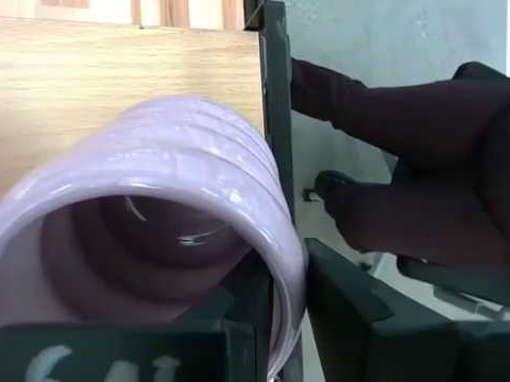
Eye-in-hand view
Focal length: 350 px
(1) The ribbed lavender mug at column 145, row 191 sits on which side of the fingers, left or right?
1: left 2: right
Solution: 1
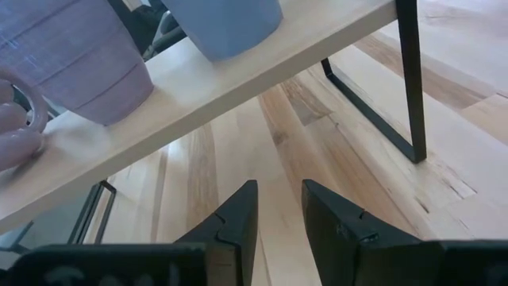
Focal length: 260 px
(2) The board at column 237, row 71 sits on which side of the fingers, left or right?
1: right 2: left
Solution: 2
